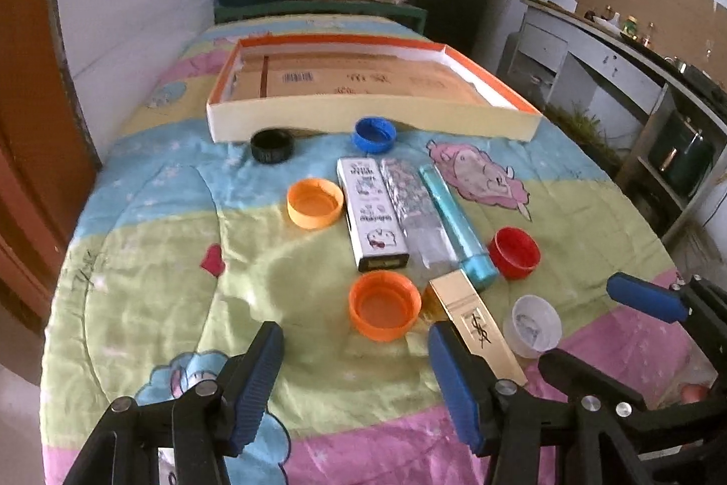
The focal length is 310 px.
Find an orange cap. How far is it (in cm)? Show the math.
Position in the image: (384, 301)
Edges: (385, 271), (385, 341)
Span in the image = 341 − 271 = 70 px
Physical span ≈ 3.1 cm
Depth = focal length × physical span ÷ span in the image = 310 × 3.1 ÷ 70 = 13.7 cm
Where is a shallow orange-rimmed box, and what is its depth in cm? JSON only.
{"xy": [448, 111], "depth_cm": 22.7}
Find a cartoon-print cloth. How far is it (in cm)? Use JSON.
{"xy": [356, 457], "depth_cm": 9.6}
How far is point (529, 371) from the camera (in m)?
0.122
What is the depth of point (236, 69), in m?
0.297
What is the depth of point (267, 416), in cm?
10.2
